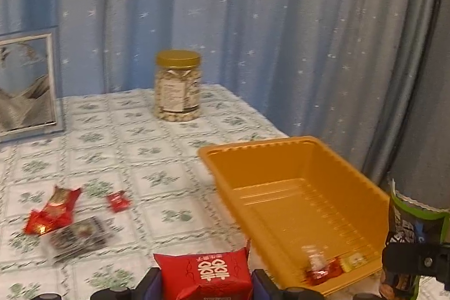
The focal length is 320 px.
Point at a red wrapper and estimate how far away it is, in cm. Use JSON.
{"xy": [203, 283], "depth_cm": 13.7}
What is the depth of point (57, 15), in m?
0.64
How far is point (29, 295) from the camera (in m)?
0.30
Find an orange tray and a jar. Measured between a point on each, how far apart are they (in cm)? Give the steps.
Orange tray: pixel (292, 194), depth ≈ 48.8 cm
Jar: pixel (179, 75), depth ≈ 61.4 cm
Offset in the image plane ≈ 30.4 cm
Depth offset = 61.4 - 48.8 = 12.6 cm
Distance = √(offset in the image plane² + depth offset²) = √(30.4² + 12.6²) = 32.9 cm
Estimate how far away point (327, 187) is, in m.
0.48
